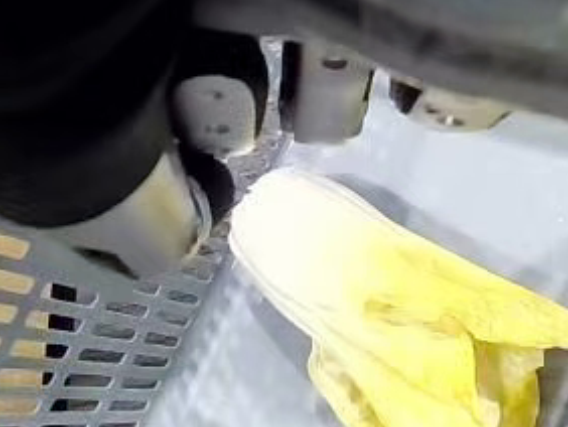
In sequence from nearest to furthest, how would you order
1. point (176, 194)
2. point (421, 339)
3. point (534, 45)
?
point (534, 45) → point (176, 194) → point (421, 339)

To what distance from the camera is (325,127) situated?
0.112 metres

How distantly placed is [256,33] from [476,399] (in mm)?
250

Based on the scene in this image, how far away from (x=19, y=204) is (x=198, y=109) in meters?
0.031

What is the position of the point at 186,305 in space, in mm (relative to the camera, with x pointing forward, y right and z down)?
(342, -55, 51)

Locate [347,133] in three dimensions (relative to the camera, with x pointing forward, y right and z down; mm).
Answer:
(116, 12, -15)

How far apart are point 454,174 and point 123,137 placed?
0.288 meters

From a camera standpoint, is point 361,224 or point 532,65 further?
point 361,224

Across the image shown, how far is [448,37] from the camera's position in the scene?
58 mm

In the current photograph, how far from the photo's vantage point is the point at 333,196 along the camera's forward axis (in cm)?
33.7

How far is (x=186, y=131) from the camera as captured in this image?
0.097 meters

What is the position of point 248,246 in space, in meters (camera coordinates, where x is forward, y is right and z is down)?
(0.334, -0.020, 0.018)

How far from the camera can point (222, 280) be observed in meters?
0.358

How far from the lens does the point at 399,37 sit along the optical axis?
2.40 inches

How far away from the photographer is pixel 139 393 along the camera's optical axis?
338 millimetres

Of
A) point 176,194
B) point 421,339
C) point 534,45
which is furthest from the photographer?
point 421,339

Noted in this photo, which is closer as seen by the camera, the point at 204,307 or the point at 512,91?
the point at 512,91

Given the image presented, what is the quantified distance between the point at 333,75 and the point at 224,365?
277mm

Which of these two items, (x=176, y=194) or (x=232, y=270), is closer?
(x=176, y=194)

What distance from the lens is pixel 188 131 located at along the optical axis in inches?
3.81

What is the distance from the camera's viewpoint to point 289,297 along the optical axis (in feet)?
1.064

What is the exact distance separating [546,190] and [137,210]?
276mm

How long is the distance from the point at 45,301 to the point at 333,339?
5.67 inches
